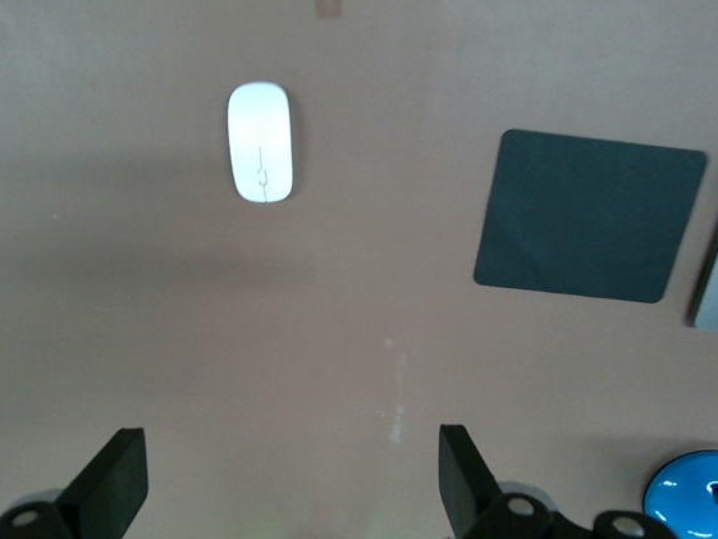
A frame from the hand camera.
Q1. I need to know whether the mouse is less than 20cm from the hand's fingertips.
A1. Nope

